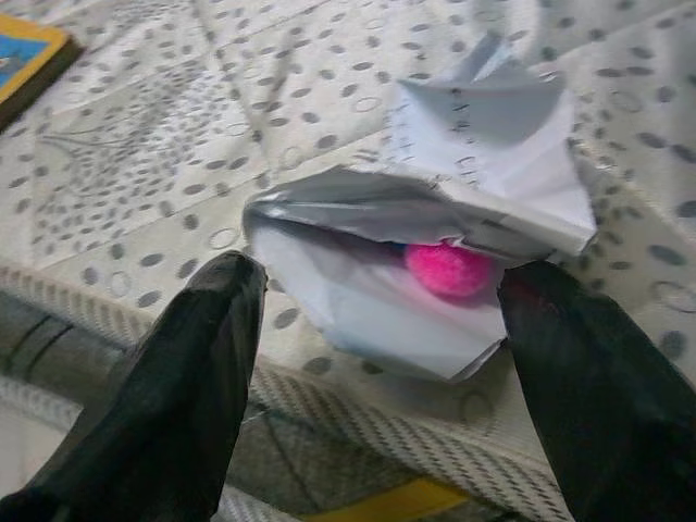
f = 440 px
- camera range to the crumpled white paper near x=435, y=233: 10 cm
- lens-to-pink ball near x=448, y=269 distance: 10 cm
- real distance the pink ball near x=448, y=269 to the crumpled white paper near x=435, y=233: 1 cm
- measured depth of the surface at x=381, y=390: 11 cm
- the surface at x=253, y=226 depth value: 11 cm
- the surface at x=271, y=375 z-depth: 12 cm
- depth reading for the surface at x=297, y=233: 11 cm
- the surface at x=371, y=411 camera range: 11 cm
